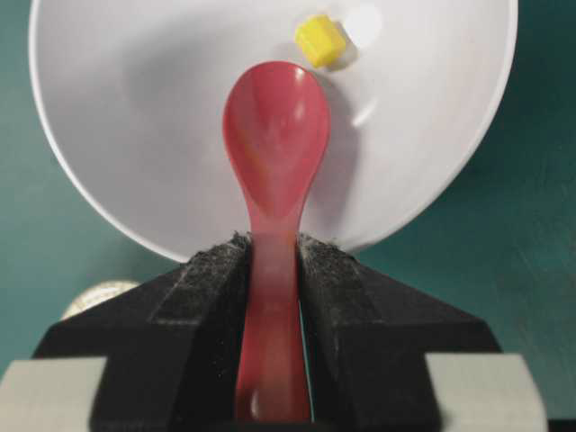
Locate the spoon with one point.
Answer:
(274, 135)

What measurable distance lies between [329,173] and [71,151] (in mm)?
83

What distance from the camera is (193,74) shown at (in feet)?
0.72

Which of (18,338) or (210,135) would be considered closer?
(210,135)

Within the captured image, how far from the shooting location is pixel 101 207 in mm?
171

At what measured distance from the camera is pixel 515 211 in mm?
219

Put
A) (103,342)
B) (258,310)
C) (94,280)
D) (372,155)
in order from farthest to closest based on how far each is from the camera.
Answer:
(94,280) → (372,155) → (258,310) → (103,342)

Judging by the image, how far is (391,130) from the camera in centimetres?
19.7

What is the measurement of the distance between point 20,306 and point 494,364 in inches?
9.90

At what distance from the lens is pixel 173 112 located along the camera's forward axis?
21.4cm

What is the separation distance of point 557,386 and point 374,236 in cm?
11.1

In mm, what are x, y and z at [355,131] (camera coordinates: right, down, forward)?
(25, -33, 206)

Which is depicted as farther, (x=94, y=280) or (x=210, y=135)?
(x=94, y=280)

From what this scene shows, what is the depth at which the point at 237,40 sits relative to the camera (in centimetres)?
22.1

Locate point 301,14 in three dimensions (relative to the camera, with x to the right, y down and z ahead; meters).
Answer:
(0.007, -0.078, 0.216)

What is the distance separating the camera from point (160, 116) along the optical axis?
21.2 cm

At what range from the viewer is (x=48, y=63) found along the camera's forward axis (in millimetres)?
181

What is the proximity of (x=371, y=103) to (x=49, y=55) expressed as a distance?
0.352 ft

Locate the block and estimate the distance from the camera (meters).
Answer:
(321, 40), 0.204 meters
